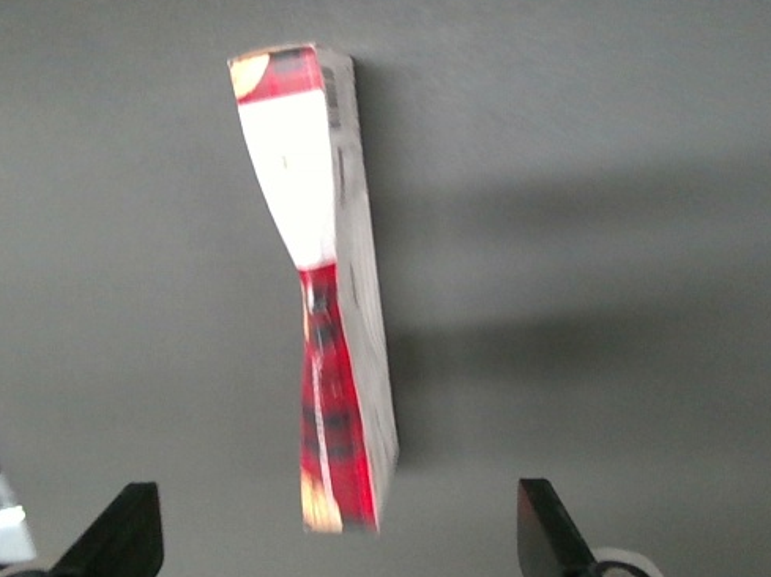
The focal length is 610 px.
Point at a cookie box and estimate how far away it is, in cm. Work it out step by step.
Location: (328, 311)
Edge pixels: (287, 46), (367, 530)
Size in pixels = sqrt((367 - 287)^2 + (530 - 46)^2) = 491 px
Actual size: about 23.8 cm
Distance from the camera = focal length * actual size / size in pixels = 610 * 23.8 / 491 = 29.6 cm
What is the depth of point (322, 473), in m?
0.31
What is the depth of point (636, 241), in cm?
32.9
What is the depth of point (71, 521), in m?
0.48
